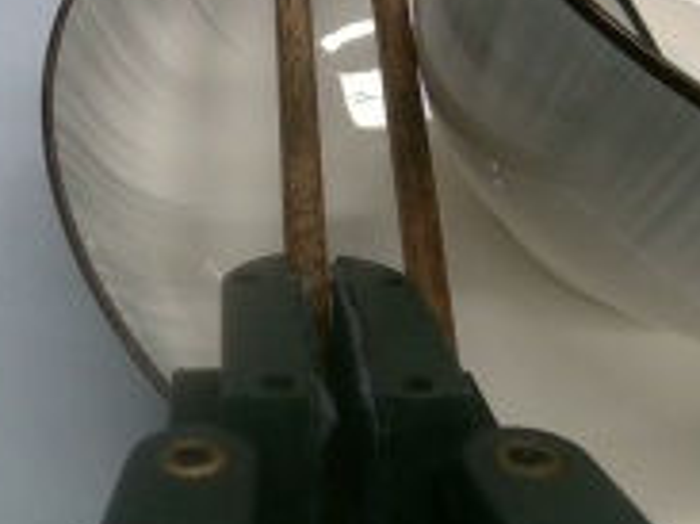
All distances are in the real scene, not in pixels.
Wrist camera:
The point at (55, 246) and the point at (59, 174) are 0.03 metres apart.
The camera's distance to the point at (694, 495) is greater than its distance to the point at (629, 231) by 0.03 metres.
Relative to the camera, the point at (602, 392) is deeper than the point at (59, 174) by 0.04 metres.
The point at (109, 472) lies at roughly 0.13 metres from the camera.
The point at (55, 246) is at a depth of 0.15 metres.
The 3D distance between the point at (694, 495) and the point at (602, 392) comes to 0.02 metres.
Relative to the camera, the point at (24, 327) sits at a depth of 0.14 metres.
